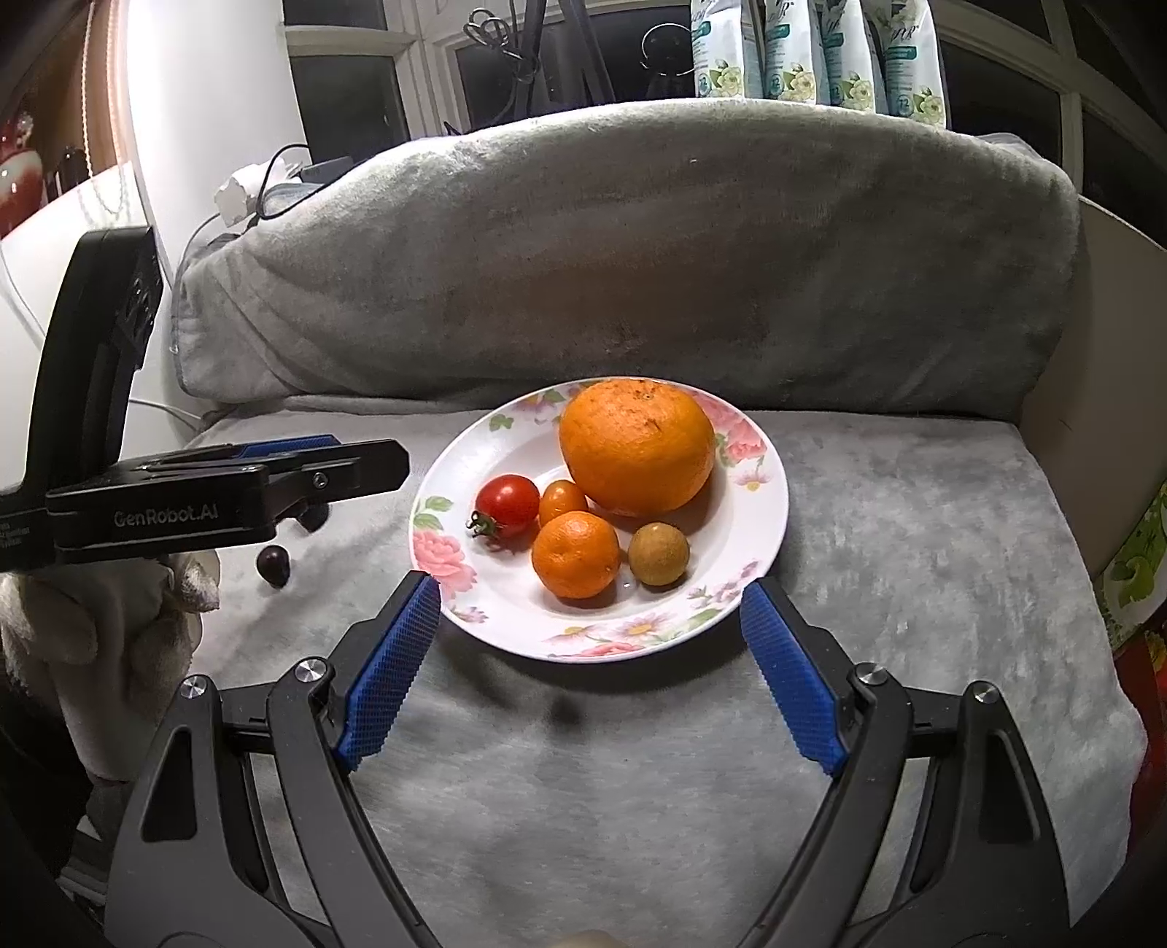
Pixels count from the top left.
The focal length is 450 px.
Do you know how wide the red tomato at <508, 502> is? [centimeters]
3.1 cm
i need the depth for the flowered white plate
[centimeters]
19.3 cm
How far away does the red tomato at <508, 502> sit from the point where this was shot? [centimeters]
21.4 cm
